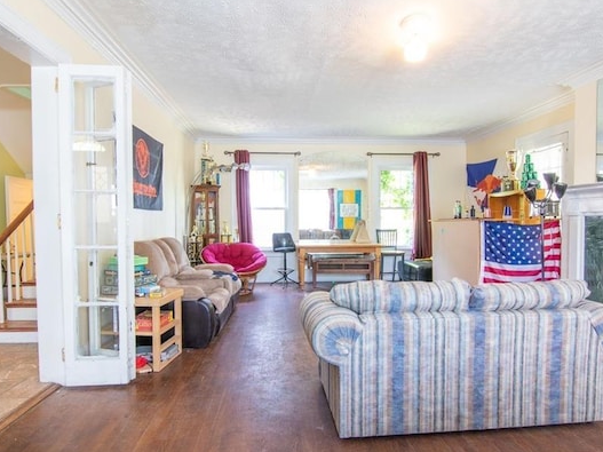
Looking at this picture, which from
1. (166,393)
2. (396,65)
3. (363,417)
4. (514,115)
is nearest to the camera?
(363,417)

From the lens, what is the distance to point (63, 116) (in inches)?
95.9

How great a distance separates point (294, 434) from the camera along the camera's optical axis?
1.98 meters

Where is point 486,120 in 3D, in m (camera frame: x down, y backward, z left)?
(-1.55, -5.58, -2.74)

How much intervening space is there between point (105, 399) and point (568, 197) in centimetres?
442

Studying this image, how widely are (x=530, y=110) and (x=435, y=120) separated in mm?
1198

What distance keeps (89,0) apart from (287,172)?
452cm

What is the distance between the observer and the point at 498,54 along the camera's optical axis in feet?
10.8

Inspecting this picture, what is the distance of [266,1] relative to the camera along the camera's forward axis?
2493mm

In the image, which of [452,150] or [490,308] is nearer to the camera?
[490,308]

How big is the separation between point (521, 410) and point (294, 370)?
4.92 ft

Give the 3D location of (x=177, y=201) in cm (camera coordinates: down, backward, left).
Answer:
(-36, -564, 184)

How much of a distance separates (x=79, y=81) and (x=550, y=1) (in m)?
3.16

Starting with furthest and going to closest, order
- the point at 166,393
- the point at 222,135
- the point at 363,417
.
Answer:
the point at 222,135, the point at 166,393, the point at 363,417

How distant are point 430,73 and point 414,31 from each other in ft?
3.63

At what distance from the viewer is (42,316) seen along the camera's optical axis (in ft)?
8.29

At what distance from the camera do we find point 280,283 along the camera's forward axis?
6.64 metres

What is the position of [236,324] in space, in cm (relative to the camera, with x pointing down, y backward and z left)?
(107, -410, 71)

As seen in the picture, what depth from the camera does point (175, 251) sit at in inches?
183

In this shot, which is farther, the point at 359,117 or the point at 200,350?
the point at 359,117

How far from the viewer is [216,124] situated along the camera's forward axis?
18.8ft

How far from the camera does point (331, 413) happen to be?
7.10 ft

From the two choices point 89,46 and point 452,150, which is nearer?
point 89,46
